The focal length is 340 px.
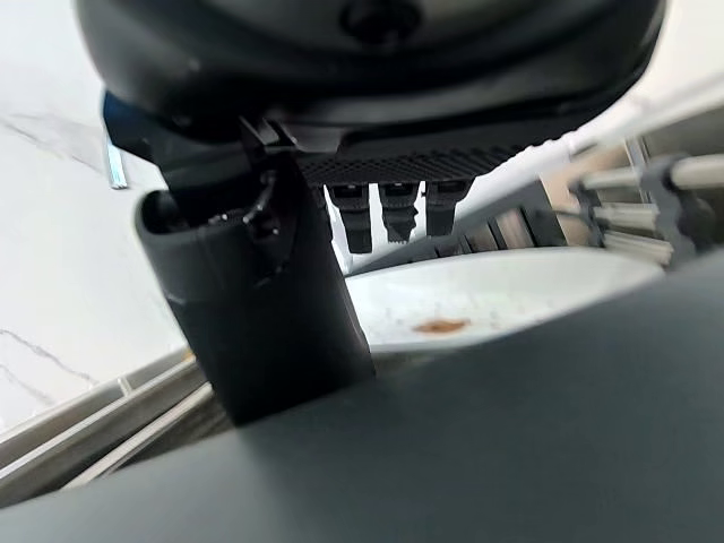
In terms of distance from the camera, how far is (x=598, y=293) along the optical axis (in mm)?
146

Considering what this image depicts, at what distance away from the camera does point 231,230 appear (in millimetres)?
52

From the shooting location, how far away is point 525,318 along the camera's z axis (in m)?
0.158

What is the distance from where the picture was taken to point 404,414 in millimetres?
45

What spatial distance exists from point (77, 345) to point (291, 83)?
74.5 cm

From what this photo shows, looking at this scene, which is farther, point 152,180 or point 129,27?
point 152,180

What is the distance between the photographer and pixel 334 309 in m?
0.067

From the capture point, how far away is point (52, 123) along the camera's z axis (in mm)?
594

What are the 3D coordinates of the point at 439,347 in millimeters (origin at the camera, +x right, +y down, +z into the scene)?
(21, 17, 90)

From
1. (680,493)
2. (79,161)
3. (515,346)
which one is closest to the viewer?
(680,493)

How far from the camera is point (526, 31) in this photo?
4.4 centimetres

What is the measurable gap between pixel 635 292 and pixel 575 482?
36mm

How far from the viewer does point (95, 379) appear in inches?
23.82

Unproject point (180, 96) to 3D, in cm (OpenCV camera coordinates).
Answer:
(-2.6, -2.7, 4.9)

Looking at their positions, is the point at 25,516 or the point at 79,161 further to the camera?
the point at 79,161

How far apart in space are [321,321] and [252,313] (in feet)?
0.043

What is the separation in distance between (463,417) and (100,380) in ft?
2.465

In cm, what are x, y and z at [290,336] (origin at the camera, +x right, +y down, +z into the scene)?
(-1.2, 0.9, 6.2)

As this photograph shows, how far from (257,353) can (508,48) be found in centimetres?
6.0

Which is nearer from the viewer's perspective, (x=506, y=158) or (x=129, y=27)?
(x=129, y=27)

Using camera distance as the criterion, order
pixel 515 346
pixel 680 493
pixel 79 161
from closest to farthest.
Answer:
pixel 680 493 < pixel 515 346 < pixel 79 161

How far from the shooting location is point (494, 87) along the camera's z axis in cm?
5.0
